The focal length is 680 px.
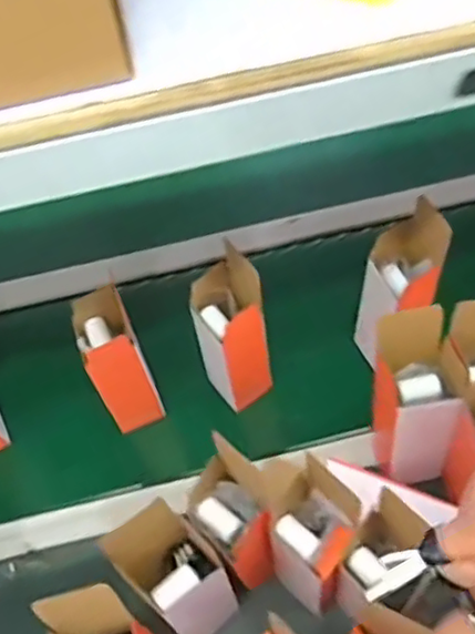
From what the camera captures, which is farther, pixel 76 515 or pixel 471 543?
pixel 76 515

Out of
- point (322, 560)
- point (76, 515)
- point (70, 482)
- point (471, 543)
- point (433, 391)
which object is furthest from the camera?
point (70, 482)

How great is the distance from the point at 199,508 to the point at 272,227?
1.579ft

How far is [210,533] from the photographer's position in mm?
611

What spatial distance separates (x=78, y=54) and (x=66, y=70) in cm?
1.1

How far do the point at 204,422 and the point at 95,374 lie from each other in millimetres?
314

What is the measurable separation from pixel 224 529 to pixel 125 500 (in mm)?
245

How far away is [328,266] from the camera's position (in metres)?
1.005

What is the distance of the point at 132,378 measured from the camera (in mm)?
735

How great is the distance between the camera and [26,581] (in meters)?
0.738

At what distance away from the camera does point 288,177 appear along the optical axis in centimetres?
132.4

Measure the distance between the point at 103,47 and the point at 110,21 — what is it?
0.58 inches

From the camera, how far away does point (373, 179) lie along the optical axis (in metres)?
1.294

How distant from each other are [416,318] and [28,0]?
1.485 ft

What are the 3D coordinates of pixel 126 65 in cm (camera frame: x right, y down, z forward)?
(-5.8, -13.1, 35.5)

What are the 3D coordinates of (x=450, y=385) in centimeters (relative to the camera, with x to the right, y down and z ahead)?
(20.4, 6.5, 65.5)

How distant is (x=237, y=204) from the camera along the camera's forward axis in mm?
1378

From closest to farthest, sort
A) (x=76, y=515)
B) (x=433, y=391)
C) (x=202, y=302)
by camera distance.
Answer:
(x=433, y=391), (x=202, y=302), (x=76, y=515)

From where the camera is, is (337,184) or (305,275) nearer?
(305,275)

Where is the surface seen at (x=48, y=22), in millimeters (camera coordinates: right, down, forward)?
(-94, -146, 337)

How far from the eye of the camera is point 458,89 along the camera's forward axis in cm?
39.3

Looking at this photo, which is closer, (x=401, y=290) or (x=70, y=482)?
(x=401, y=290)

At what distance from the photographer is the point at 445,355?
2.134ft
